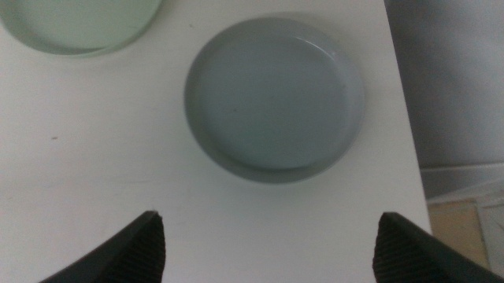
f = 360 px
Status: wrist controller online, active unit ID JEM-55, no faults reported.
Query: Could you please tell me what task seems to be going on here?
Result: Possibly reaching for tableware
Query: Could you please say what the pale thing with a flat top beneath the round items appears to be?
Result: A white table or board
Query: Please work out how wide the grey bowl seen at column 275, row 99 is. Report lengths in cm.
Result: approx. 19.0 cm
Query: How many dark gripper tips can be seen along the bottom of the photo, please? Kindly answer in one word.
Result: Two
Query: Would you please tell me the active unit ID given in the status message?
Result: The active unit ID is JEM-55.
